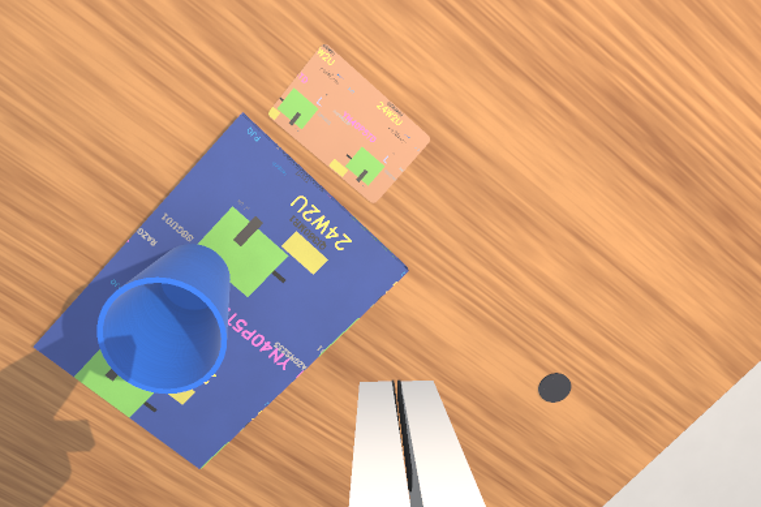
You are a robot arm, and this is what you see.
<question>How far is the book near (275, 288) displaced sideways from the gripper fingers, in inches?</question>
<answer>My estimate is 2.1 inches left.</answer>
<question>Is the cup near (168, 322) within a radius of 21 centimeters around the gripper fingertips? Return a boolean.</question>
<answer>false</answer>
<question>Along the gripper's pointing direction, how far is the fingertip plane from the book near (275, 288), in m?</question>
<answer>Approx. 0.258 meters.</answer>
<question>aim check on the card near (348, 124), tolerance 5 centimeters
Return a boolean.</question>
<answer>true</answer>
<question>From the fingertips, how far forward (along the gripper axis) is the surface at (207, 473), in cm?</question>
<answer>About 24.2 centimeters, forward only.</answer>
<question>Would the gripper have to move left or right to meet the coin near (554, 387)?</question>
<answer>Right, no doubt.</answer>
